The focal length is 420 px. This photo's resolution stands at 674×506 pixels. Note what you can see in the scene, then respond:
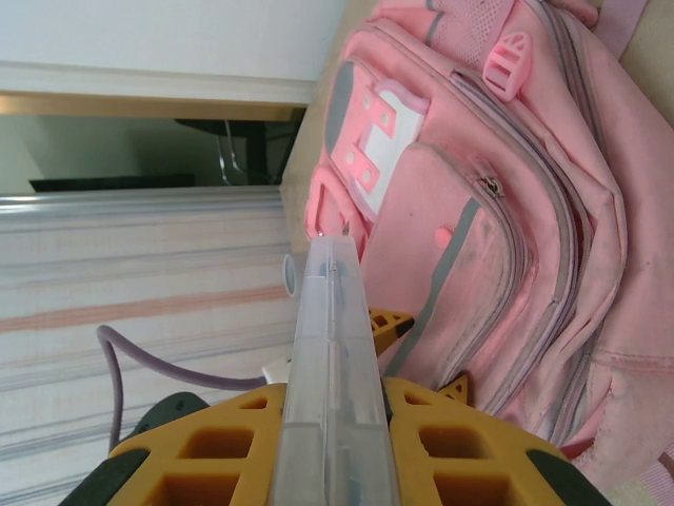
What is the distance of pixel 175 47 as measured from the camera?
680mm

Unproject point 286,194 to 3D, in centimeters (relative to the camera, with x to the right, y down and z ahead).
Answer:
(-10.9, -12.9, 95.7)

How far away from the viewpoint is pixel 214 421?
2.84 inches

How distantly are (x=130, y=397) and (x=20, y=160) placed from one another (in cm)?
302.9

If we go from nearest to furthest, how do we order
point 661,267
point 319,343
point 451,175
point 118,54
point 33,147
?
point 319,343
point 661,267
point 451,175
point 118,54
point 33,147

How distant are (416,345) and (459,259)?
9.7 cm

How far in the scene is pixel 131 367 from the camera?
814 mm

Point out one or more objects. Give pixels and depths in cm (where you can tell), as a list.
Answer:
- backpack [506,211]: 24.3 cm
- clear box [332,348]

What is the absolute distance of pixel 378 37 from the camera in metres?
0.387

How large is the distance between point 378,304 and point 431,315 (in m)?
0.084

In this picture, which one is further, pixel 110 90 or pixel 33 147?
pixel 33 147

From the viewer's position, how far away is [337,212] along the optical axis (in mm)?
478

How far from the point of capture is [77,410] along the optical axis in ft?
2.498

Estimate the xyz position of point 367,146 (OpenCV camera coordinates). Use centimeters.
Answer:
(3.1, -9.9, 39.5)

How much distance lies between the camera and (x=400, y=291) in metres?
0.348

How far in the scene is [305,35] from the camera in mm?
714

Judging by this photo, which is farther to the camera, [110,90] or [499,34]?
[110,90]

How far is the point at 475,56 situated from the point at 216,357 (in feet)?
2.509
